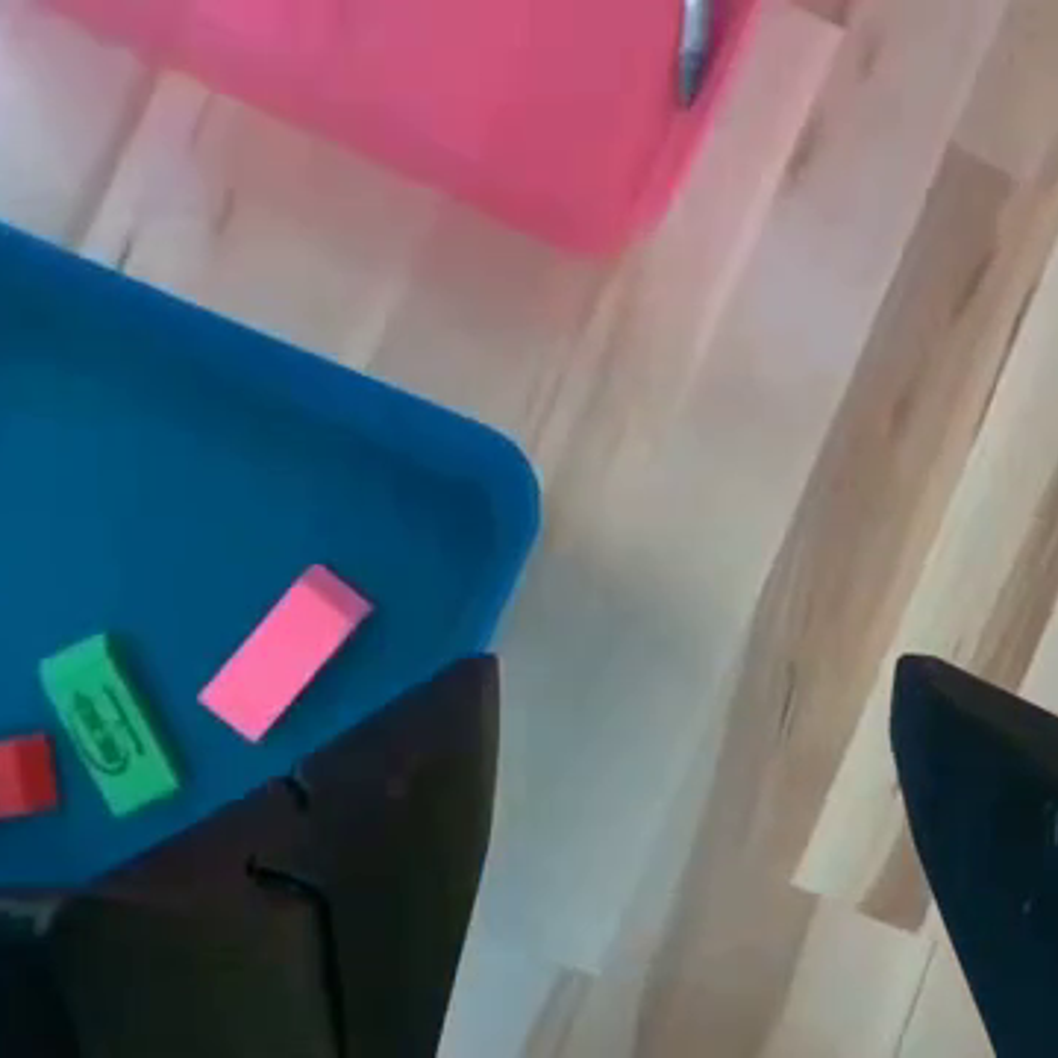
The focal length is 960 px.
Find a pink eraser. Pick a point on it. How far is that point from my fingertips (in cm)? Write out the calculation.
Where the fingertips would meet: at (715, 704), depth ~ 11.0 cm
Pink eraser: at (315, 615), depth ~ 27.1 cm
Ahead = object depth - fingertip depth = 27.1 - 11.0 = 16.1 cm
Right of the fingertips ~ -9.9 cm
Down from the fingertips ~ 0.3 cm
Straight-line distance = sqrt(ahead**2 + right**2 + down**2) = sqrt(16.1**2 + (-9.9)**2 + 0.3**2) = 18.9 cm
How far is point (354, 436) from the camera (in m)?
0.280
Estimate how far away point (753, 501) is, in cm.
29.1
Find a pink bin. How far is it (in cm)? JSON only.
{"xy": [506, 98], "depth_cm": 28.4}
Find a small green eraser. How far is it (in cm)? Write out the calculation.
Location: (95, 695)
Edges: (70, 648), (147, 801)
Span in the image = sqrt((147 - 70)**2 + (801 - 648)**2) = 171 px
Actual span ~ 4.8 cm
Distance from the camera = focal length * actual span / span in the image = 960 * 4.8 / 171 = 26.9 cm
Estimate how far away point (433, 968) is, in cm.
8.2
